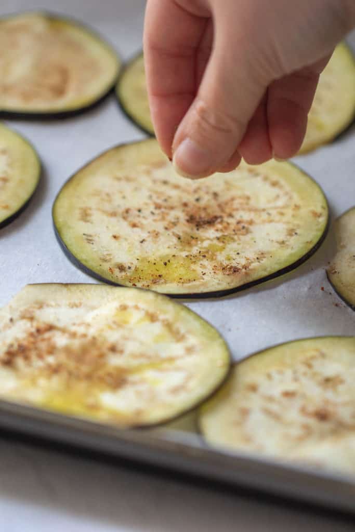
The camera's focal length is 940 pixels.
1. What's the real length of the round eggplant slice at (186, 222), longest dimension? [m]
0.100 m.
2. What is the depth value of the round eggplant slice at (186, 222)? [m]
0.351 m.
